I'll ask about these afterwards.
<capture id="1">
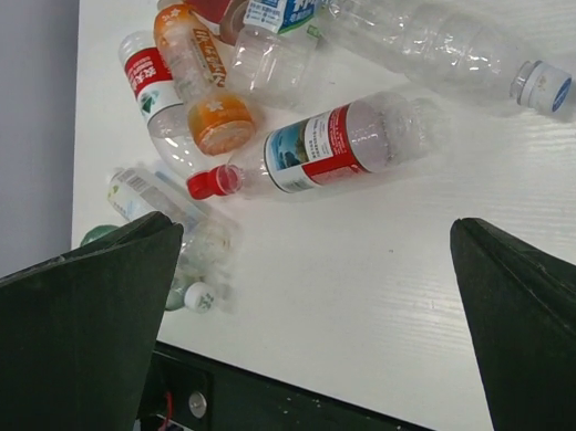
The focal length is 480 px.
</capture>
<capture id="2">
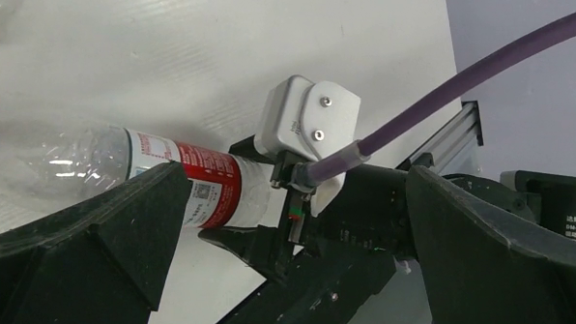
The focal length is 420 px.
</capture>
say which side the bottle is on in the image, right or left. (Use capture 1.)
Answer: right
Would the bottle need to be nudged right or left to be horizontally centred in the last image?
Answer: right
